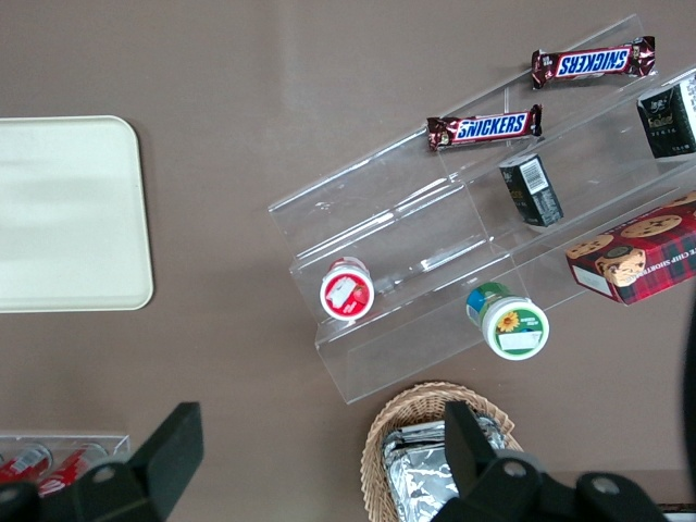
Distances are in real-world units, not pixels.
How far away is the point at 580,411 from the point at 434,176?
386mm

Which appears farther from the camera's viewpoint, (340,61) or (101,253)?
(101,253)

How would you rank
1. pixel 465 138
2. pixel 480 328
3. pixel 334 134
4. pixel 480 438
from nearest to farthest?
pixel 480 438, pixel 480 328, pixel 465 138, pixel 334 134

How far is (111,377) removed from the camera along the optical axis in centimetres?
60.9

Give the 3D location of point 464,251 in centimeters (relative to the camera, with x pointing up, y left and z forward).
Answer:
(0.8, -14.4, 56.2)

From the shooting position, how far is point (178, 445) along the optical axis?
12.2cm

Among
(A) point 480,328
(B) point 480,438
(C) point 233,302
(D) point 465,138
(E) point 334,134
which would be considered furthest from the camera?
(C) point 233,302

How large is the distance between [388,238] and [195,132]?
0.918 ft

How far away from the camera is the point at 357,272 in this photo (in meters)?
0.404

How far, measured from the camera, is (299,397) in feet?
1.989

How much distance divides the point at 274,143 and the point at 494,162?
0.277 metres

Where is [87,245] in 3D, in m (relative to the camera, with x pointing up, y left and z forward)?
(0.017, 0.354, 0.576)

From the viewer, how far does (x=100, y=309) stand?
1.926ft

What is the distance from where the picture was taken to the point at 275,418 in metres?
0.612

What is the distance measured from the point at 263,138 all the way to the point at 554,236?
382 mm

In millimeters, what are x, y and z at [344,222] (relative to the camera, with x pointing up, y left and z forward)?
(46, 14, 558)

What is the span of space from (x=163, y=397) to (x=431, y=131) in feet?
1.684

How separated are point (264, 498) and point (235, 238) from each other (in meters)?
0.384

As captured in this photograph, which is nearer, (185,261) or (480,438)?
(480,438)

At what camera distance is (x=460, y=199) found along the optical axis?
552 millimetres

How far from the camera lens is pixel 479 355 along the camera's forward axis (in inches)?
23.27

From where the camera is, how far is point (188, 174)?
0.554 meters

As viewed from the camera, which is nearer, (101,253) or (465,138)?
(465,138)
